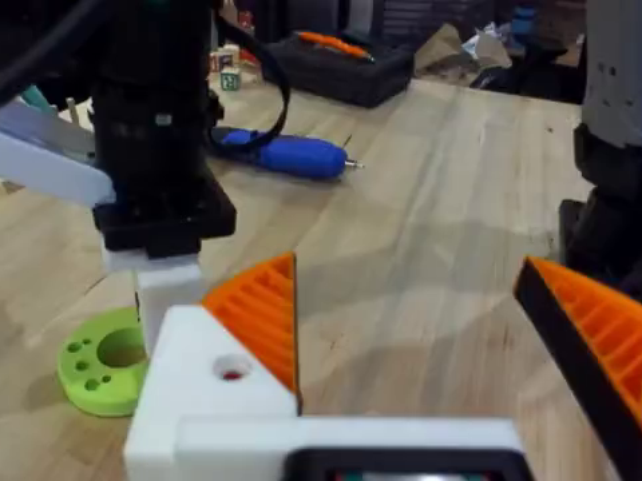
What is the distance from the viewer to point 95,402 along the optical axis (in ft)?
0.985

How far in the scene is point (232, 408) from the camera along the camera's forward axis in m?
0.122

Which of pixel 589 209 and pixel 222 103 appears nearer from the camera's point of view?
pixel 589 209

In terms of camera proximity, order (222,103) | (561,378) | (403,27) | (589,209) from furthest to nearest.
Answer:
(403,27), (222,103), (589,209), (561,378)

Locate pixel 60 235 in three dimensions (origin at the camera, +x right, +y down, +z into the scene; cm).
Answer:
(-25.8, -0.5, 46.9)

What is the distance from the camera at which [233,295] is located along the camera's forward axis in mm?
165

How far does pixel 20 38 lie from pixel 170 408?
16.1 centimetres

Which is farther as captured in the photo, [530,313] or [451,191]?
[451,191]

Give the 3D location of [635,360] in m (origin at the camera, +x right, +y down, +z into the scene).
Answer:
(0.106, 0.040, 0.169)

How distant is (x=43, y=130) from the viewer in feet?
0.739

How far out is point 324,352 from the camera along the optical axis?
372 millimetres

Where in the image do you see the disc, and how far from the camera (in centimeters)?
(100, 370), 31.7 centimeters

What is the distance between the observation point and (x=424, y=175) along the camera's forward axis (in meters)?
0.625

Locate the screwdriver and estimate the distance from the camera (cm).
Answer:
[278,154], 57.9 cm

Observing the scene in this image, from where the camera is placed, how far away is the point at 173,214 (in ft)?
0.779

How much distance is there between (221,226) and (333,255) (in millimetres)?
236

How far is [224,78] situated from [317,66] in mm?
163

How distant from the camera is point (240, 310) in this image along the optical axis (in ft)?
0.527

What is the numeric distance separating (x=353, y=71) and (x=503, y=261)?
0.441m
